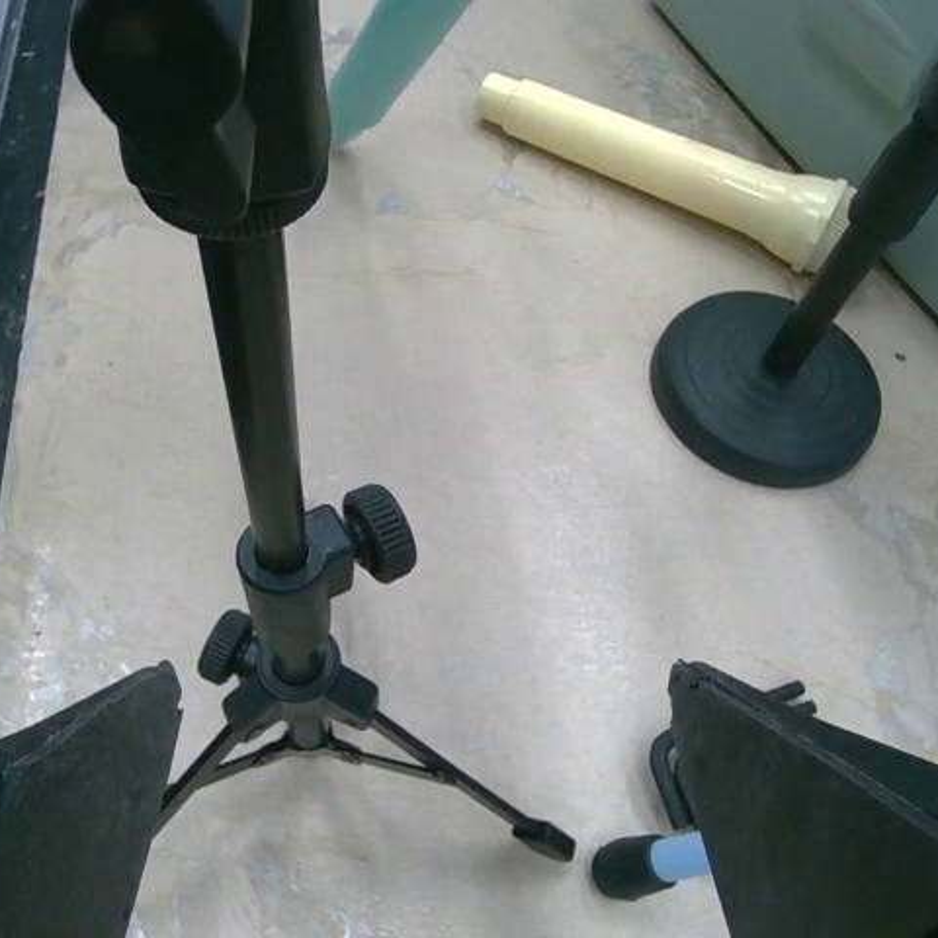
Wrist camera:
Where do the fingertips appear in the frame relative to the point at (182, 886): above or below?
Above

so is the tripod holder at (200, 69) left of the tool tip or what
Yes

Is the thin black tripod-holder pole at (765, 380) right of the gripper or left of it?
right

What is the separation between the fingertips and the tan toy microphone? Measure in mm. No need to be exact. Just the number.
384

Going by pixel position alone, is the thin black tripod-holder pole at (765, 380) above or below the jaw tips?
Above

